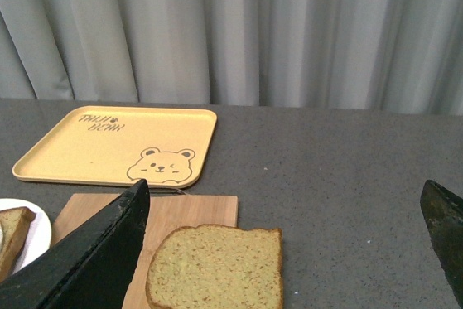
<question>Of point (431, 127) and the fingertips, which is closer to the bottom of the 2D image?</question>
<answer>The fingertips</answer>
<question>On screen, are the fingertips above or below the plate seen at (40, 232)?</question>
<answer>Above</answer>
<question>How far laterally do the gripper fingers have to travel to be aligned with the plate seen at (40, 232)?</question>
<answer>Left 268 mm</answer>
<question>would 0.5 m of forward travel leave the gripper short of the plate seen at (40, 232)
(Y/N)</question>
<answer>N</answer>
